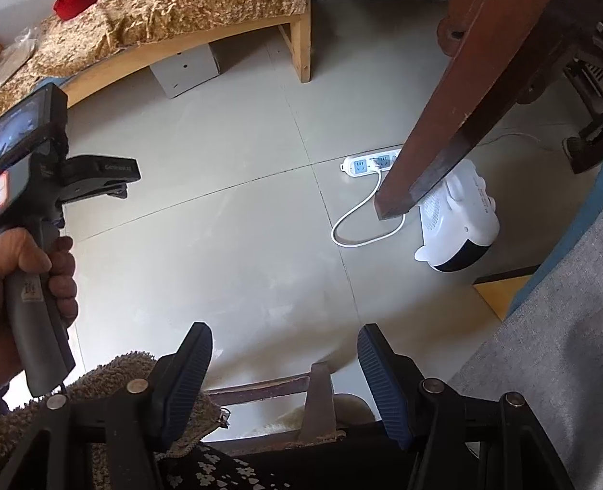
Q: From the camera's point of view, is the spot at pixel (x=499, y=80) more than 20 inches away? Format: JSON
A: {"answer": false}
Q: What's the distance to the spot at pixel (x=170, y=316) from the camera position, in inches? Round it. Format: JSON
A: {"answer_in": 27}
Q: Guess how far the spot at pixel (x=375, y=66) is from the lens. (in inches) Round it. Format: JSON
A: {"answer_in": 33}
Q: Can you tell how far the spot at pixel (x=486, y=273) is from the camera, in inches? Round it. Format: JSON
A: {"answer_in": 28}
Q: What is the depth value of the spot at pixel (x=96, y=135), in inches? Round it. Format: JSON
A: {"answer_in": 32}
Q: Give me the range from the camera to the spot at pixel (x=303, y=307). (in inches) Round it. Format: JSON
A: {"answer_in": 28}
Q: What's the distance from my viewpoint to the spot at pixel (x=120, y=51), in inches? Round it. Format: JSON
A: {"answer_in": 19}
